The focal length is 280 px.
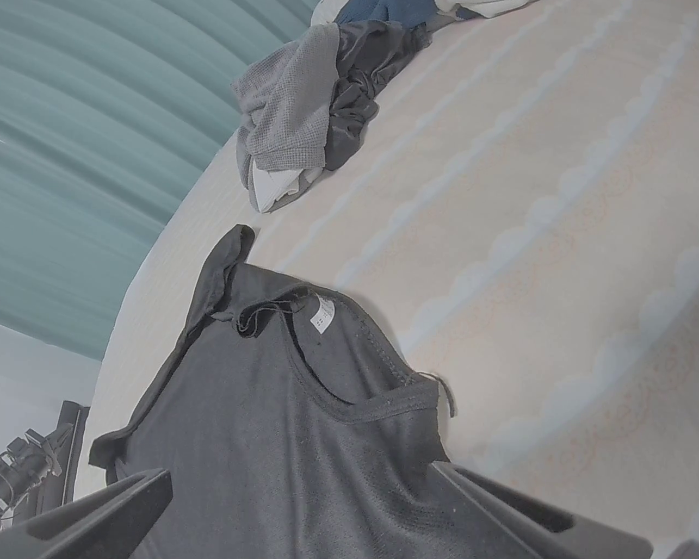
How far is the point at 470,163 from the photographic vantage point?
0.195m

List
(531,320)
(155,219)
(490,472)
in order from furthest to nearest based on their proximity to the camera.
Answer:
(155,219)
(531,320)
(490,472)

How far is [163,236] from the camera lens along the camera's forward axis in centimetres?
107.1

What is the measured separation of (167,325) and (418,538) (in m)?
0.522

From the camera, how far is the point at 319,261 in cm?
24.5

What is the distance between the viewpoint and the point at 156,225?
1.452m

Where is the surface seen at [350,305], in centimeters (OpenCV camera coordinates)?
(0.1, 1.7, 18.6)

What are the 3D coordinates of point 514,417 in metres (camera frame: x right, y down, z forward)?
(0.074, 0.055, 0.107)

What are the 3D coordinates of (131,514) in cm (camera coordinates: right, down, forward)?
(-6.0, 6.5, 4.6)

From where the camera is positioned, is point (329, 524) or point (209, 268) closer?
point (329, 524)

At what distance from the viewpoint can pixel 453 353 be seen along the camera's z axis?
0.457 feet

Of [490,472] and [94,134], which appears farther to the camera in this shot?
[94,134]

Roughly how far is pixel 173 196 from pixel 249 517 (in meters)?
1.686

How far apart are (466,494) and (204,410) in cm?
26.3

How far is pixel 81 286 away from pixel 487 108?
7.616ft

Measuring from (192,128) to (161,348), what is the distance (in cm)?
129.6

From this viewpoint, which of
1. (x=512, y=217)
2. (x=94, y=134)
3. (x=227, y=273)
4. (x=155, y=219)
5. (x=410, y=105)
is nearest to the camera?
(x=512, y=217)

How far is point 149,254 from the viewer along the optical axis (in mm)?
1151

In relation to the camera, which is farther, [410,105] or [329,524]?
[410,105]

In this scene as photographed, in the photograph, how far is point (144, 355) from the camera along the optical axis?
0.481m

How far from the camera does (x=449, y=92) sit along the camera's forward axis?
252 millimetres

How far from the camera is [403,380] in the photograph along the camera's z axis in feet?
0.471

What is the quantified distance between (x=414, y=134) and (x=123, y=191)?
168.1 centimetres
